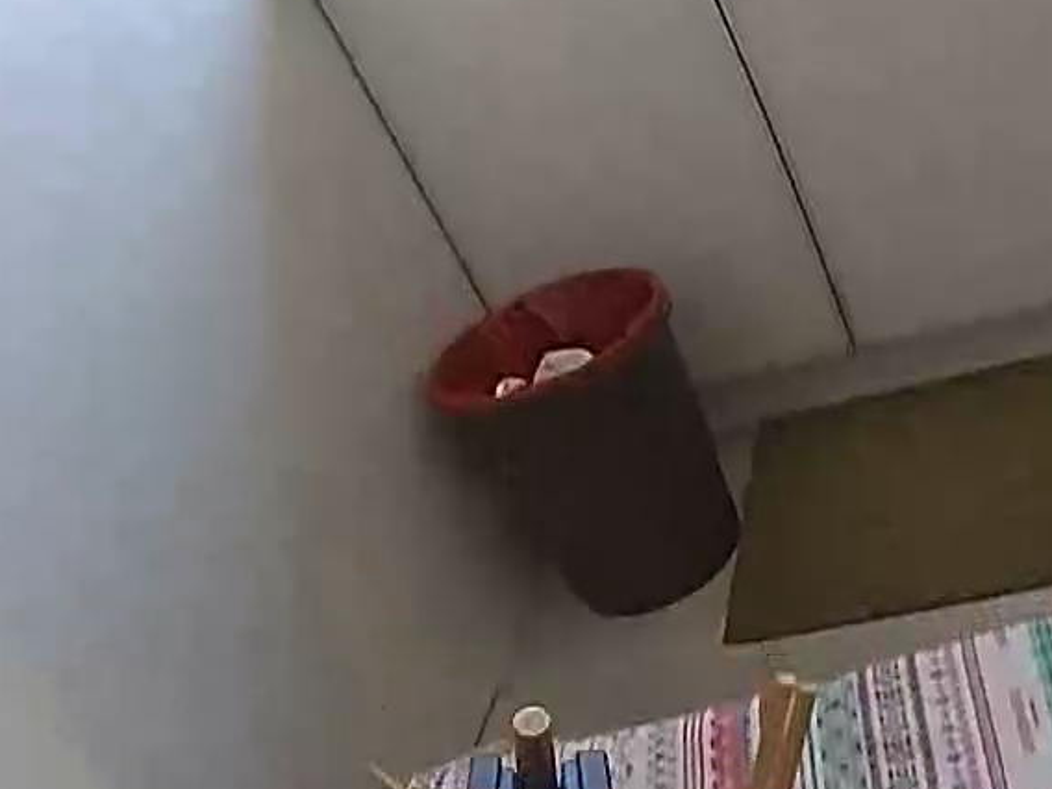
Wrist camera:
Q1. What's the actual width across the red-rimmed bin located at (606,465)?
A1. Roughly 228 millimetres.

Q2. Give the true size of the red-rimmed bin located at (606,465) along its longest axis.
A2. It's about 373 millimetres long.

